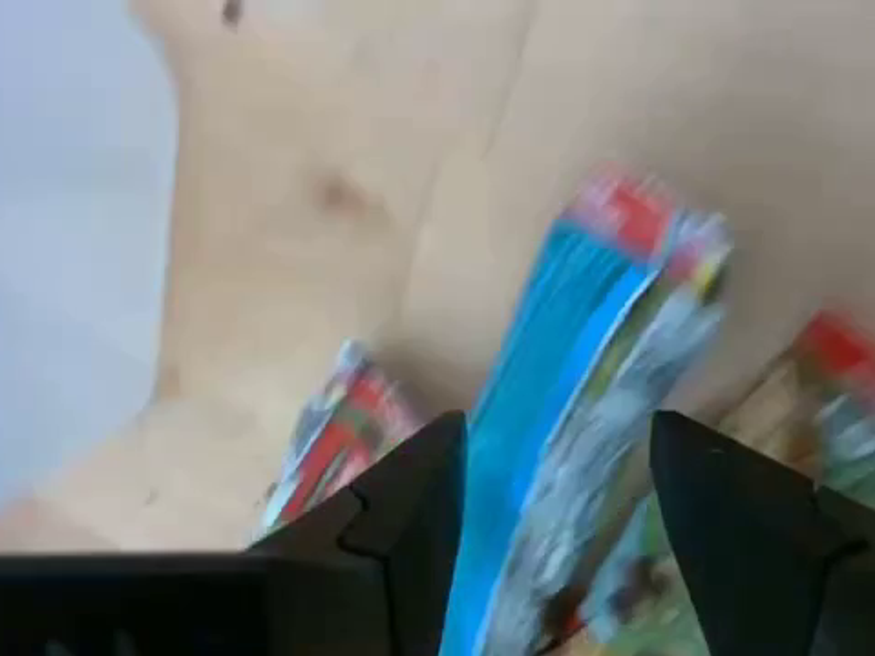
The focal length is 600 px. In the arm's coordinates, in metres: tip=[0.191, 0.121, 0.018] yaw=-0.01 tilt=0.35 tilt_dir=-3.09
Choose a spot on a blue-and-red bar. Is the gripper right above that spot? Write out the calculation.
Blue-and-red bar: pixel (594, 384)
Going straight down, the gripper lands at: (574, 410)
Error right in the picture ≈ 0.004 m
Error up in the picture ≈ 0.005 m
Picture right, in the arm's axes = (cos(yaw), sin(yaw)) = (cos(-0.01), sin(-0.01)) = (1.000, -0.010)
Picture up, in the arm's axes = (-sin(yaw), cos(yaw)) = (0.010, 1.000)
Move = error right × picture right + error up × picture up = 0.004 × (1.000, -0.010) + 0.005 × (0.010, 1.000) = (0.004, 0.005) m
New position = tip + move = (0.191, 0.121) + (0.004, 0.005) = (0.195, 0.126) m
Distance to move = √(0.004² + 0.005²) = 0.006 m
Lined up (within 0.02 m)? 0.006 < 0.02, so yes
